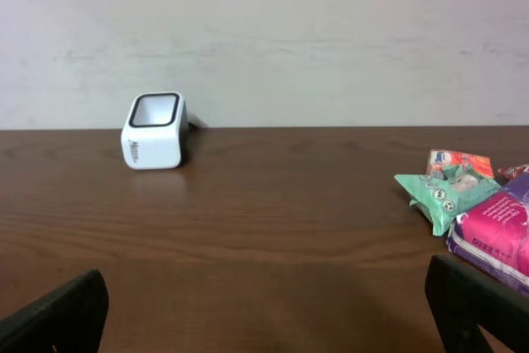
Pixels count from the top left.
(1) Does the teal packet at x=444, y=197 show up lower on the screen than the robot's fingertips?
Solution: No
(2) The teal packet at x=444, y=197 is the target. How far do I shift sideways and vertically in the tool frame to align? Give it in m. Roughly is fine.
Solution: Right: 0.20 meters, down: 0.09 meters
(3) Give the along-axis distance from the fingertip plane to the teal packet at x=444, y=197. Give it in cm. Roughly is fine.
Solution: Approx. 23 centimeters
